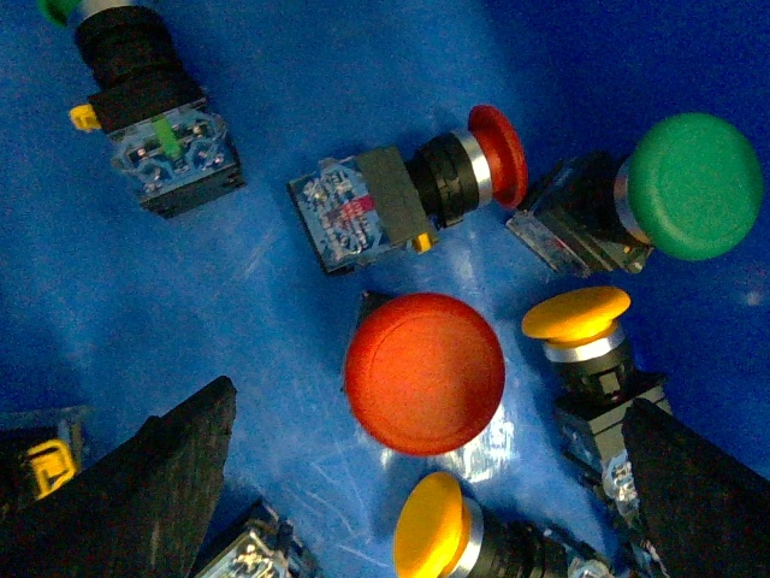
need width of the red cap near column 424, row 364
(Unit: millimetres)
37
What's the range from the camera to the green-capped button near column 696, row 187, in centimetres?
12.1
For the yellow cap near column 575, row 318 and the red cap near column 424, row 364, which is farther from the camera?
yellow cap
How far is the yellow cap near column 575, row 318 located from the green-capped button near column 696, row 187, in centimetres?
5.6
